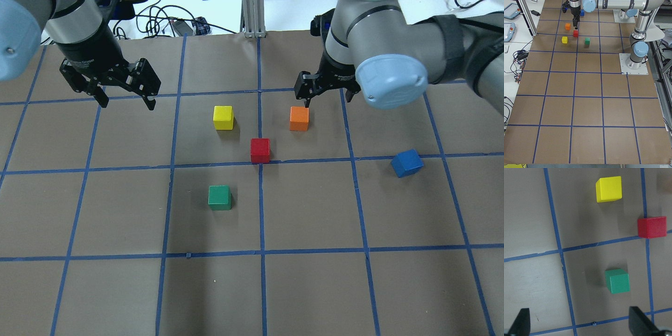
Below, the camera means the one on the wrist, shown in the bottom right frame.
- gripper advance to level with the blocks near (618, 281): 10.0 inches
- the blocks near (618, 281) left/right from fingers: 4.8 inches right
